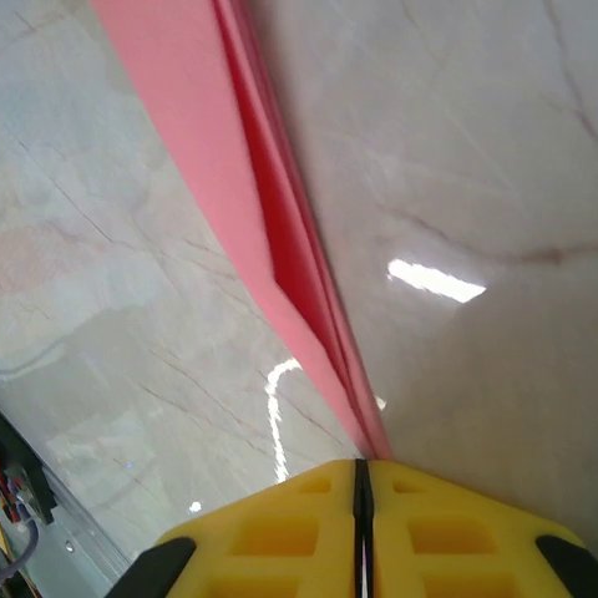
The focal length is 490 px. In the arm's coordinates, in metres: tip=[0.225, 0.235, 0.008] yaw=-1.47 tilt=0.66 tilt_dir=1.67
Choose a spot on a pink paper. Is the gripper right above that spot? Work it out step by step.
Pink paper: at (189, 55)
Going straight down, the gripper lands at: (371, 478)
Gap right in the image ≈ -0.035 m
Gap up in the image ≈ 0.074 m
Image right, in the arm's axes = (cos(yaw), sin(yaw)) = (cos(-1.47), sin(-1.47)) = (0.101, -0.995)
Image up, in the arm's axes = (-sin(yaw), cos(yaw)) = (0.995, 0.101)
Move = gap right · image right + gap up · image up = -0.035 · (0.101, -0.995) + 0.074 · (0.995, 0.101) = (0.070, 0.042) m
Goal = tip + move = (0.225, 0.235) + (0.070, 0.042) = (0.295, 0.277) m
Distance to move = √(0.070² + 0.042²) = 0.082 m
Lined up (within 0.02 m)? 0.082 ≥ 0.02, so no
